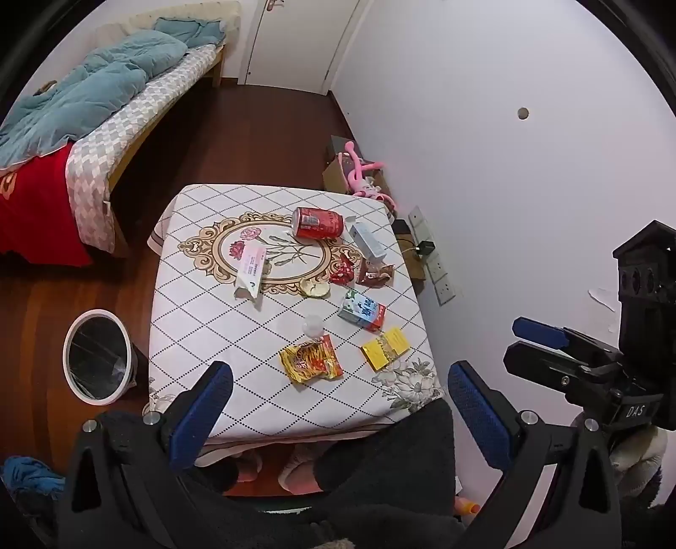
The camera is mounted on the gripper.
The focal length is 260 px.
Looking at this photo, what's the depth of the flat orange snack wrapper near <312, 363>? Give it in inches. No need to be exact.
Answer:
Its depth is about 17 inches.
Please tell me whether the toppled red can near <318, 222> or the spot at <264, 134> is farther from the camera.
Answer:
I think the spot at <264, 134>.
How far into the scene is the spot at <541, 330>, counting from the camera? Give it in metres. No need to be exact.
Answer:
That's 0.17 metres.
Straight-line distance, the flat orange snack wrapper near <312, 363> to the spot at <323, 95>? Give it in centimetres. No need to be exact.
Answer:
It comes to 274 centimetres.
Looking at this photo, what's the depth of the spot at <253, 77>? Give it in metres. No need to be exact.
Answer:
That's 1.80 metres.
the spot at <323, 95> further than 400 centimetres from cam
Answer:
Nope.
